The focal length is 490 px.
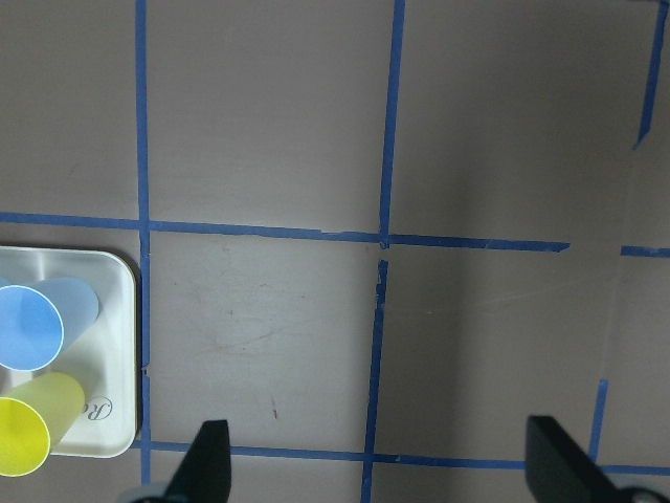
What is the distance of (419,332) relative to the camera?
0.50m

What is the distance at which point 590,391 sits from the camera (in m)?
0.51

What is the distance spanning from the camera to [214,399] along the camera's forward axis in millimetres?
515

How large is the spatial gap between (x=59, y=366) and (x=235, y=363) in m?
0.18

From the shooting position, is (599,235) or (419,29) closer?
(419,29)

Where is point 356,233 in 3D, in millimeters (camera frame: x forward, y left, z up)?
(479, -13, 17)

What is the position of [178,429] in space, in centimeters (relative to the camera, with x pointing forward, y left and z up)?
(52.2, 17.6, -19.1)

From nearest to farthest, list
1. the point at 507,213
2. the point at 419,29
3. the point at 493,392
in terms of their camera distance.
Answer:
the point at 419,29 → the point at 507,213 → the point at 493,392

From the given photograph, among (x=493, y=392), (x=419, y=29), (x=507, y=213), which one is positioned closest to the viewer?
(x=419, y=29)

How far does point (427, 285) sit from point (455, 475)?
0.22m

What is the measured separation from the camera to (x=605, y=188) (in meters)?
0.47

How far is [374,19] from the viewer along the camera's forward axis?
439mm

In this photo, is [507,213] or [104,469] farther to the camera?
[104,469]

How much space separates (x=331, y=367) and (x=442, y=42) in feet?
1.09

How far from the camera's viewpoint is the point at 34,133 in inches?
18.14

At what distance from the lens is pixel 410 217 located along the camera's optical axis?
1.561 feet

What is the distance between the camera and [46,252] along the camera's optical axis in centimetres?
47.9

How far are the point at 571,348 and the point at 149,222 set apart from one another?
443mm

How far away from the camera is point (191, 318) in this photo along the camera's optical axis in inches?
19.57

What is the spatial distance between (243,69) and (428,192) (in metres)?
0.21

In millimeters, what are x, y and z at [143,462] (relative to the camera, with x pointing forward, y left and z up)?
(530, 216, -230)

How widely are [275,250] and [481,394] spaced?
0.26 m

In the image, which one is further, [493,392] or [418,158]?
[493,392]
